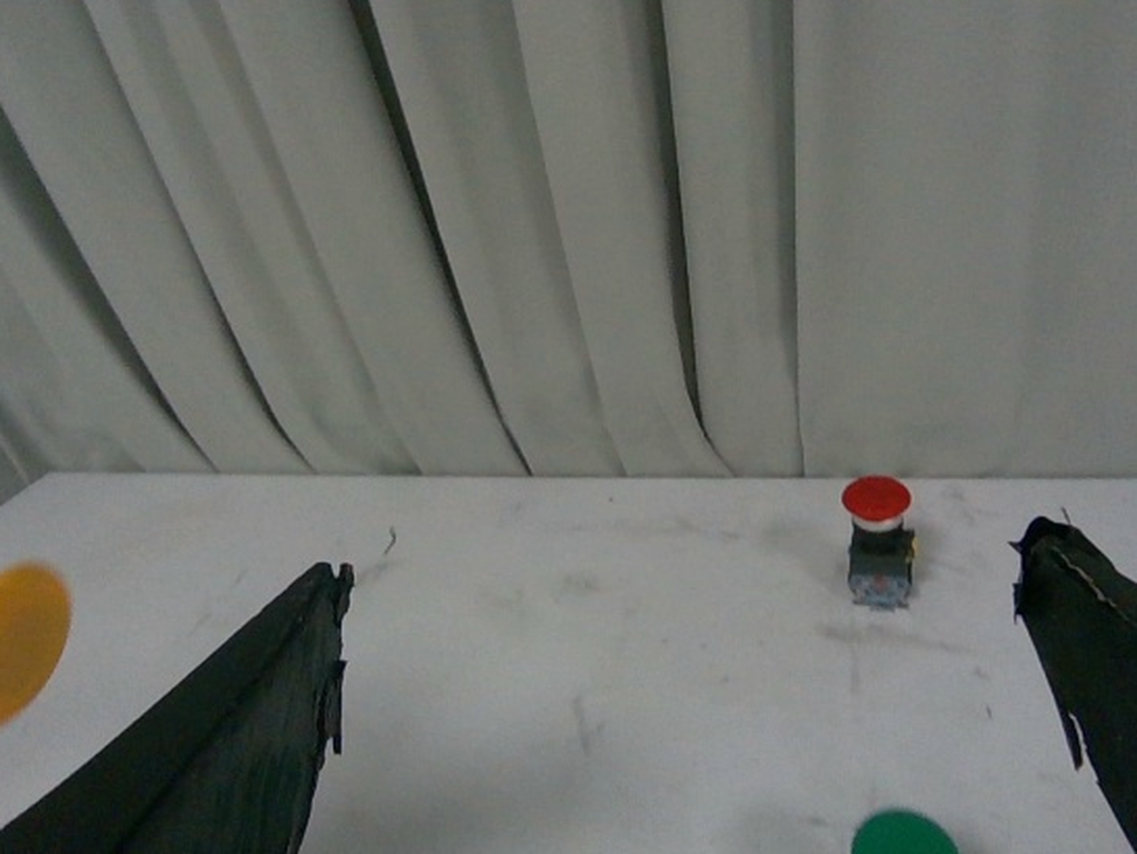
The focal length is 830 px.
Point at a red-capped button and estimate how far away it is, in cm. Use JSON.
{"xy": [877, 496], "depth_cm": 47.5}
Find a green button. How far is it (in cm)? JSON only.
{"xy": [896, 840], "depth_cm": 30.2}
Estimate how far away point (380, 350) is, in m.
0.65
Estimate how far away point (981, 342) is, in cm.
50.9
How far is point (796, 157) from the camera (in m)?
0.47
